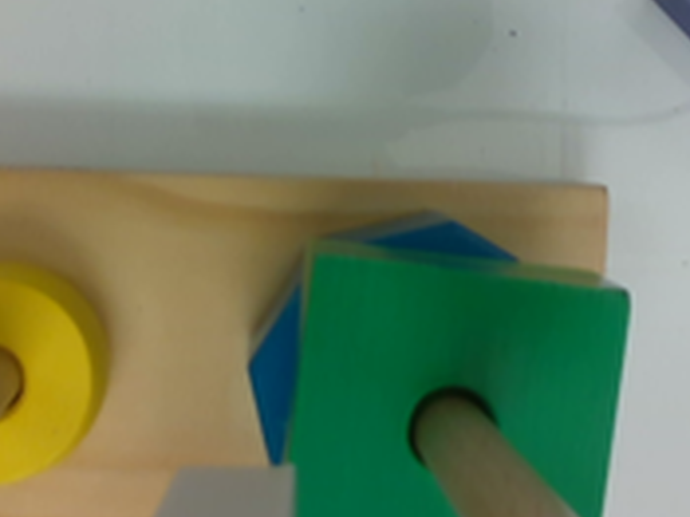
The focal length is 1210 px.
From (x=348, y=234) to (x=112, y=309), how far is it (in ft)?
0.189

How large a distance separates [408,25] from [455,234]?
6.6cm

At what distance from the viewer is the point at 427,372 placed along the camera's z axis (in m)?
0.221

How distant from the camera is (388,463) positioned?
22.2 cm

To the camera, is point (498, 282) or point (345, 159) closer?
point (498, 282)

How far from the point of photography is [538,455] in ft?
0.733

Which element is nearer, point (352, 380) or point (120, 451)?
point (352, 380)

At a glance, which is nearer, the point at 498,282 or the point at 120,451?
the point at 498,282

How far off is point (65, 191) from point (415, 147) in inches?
3.37

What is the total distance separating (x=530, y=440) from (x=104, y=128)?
0.131m

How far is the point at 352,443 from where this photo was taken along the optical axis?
22.1 centimetres

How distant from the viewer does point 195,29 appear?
0.290m

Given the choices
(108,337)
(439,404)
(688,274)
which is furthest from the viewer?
(688,274)

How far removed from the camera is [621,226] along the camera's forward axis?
0.997 ft

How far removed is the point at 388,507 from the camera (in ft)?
0.729

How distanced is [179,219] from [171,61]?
0.042 meters

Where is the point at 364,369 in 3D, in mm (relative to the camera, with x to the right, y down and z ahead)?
(4, 20, 220)

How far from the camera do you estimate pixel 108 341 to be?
0.278 m

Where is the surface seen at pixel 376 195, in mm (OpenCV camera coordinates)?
(7, -15, 280)

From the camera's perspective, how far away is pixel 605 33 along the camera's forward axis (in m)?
0.298

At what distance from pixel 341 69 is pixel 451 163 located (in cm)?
3.6

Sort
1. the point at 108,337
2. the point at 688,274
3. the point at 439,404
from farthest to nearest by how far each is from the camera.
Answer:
the point at 688,274
the point at 108,337
the point at 439,404

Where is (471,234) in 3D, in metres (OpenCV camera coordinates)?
(0.027, -0.005, 0.256)
